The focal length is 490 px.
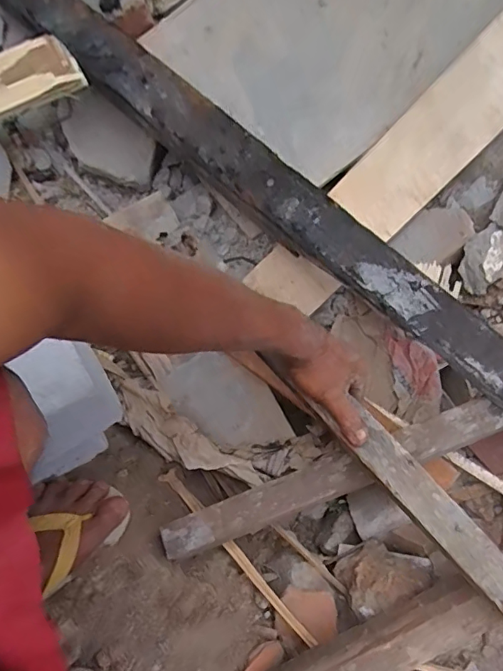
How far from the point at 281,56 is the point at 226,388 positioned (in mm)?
447

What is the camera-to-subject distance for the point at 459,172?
682 millimetres

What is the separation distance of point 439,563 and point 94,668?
409 millimetres

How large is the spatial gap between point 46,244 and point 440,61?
67.3 cm

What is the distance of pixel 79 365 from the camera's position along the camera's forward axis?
456 mm

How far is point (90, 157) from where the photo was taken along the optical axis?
2.563 ft

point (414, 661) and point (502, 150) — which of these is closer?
point (414, 661)

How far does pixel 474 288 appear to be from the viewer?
62.9 cm

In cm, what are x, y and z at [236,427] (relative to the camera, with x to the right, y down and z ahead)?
(-1.8, 12.5, 64.1)

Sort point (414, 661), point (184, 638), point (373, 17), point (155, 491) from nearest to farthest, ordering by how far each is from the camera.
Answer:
1. point (414, 661)
2. point (184, 638)
3. point (155, 491)
4. point (373, 17)

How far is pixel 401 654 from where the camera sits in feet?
1.44

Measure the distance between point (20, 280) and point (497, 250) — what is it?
580 mm

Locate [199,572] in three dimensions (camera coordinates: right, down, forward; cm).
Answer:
(-6.4, 28.0, 54.5)

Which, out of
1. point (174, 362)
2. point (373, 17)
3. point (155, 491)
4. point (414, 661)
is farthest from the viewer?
point (373, 17)

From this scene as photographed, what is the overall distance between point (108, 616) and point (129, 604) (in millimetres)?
25

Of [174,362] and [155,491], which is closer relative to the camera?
[155,491]

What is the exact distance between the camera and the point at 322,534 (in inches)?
24.60

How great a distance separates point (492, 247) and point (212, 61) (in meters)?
0.45

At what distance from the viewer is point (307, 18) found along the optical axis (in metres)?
0.77

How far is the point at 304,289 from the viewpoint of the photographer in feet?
2.29

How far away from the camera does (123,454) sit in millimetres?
611

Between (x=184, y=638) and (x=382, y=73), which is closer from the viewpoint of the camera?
(x=184, y=638)

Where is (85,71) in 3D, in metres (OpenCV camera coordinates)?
(-0.187, -0.292, 0.714)
